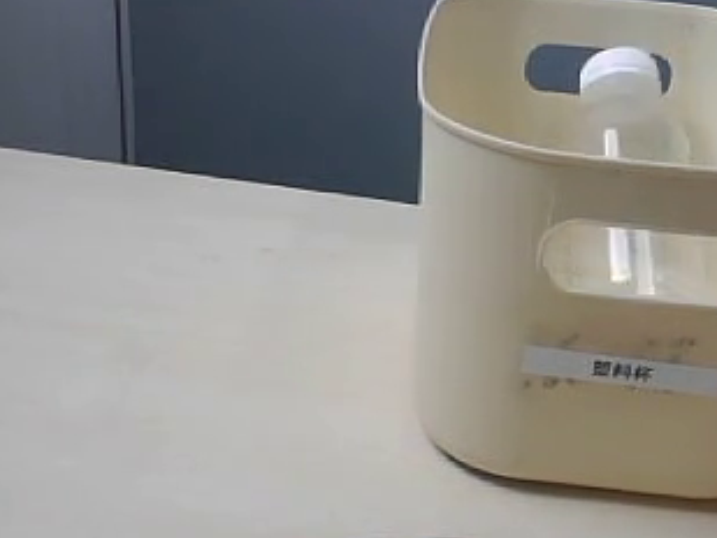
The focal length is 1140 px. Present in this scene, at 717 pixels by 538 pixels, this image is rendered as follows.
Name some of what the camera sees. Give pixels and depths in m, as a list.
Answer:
- bare tabletop (5, 425): 0.489 m

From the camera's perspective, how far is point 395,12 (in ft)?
3.450

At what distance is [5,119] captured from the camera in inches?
43.44

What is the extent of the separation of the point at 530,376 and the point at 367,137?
0.676 metres

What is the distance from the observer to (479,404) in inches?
18.21

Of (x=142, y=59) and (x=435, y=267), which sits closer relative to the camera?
(x=435, y=267)

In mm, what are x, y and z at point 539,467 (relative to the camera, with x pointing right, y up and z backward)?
(75, -83, -470)

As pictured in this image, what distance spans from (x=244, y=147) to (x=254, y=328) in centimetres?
57.1

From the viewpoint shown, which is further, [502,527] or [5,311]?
[5,311]

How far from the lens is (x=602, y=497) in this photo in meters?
0.475

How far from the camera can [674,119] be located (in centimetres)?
62.3

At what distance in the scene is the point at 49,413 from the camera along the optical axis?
498 millimetres

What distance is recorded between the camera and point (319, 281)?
62.9 cm

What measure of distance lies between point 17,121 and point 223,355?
63.7 centimetres

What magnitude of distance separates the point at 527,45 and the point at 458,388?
9.17 inches

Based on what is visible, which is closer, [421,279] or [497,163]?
[497,163]

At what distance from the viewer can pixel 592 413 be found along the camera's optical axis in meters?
0.453

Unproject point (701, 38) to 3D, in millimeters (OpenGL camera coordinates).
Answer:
(184, 123, -615)
